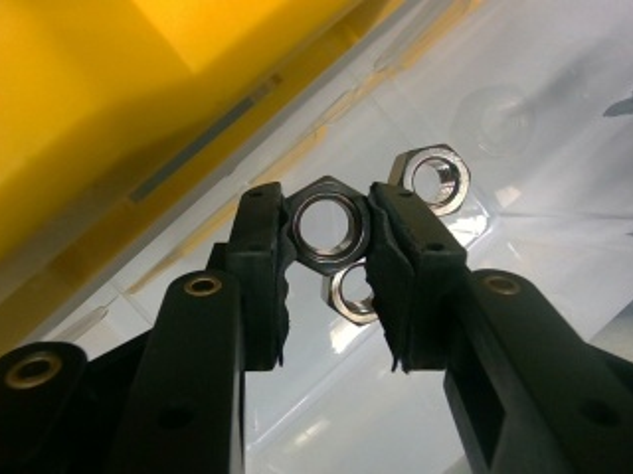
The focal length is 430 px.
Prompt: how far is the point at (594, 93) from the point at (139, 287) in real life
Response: About 0.425 metres

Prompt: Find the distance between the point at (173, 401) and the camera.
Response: About 0.053 metres

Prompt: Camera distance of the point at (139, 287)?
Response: About 0.336 metres

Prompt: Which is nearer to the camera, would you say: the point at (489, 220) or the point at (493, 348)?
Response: The point at (493, 348)

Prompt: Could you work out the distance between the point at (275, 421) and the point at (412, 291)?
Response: About 0.318 metres

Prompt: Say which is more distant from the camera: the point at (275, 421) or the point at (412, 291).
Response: The point at (275, 421)

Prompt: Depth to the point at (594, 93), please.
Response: About 0.389 metres

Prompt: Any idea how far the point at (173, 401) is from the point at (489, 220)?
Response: About 0.371 metres

